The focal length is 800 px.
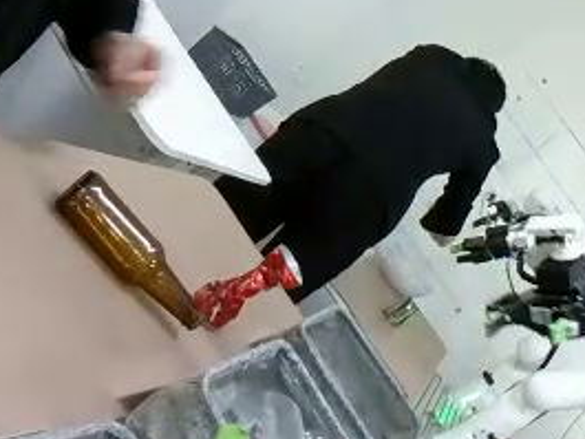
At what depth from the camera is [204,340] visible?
884 mm

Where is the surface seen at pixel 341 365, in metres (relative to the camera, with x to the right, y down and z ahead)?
(0.069, 0.211, 1.143)

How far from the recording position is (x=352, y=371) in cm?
114.0

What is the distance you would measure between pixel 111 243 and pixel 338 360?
47.9 cm

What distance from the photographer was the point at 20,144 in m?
0.788

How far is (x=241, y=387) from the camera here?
2.613 feet

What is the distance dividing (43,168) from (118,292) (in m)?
0.152

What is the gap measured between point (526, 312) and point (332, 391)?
0.331 metres

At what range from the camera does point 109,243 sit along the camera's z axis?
2.535ft

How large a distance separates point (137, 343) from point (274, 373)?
152 mm

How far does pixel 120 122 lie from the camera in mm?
1327

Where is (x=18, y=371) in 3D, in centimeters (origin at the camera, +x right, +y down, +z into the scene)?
(-20.2, 11.1, 55.8)

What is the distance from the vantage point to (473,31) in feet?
11.373

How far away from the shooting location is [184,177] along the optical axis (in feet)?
3.971

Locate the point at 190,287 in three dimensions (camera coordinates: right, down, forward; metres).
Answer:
(-0.123, 0.082, 0.957)

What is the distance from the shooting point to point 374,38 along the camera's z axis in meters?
3.598

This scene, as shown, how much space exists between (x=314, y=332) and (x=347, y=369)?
7.3 centimetres
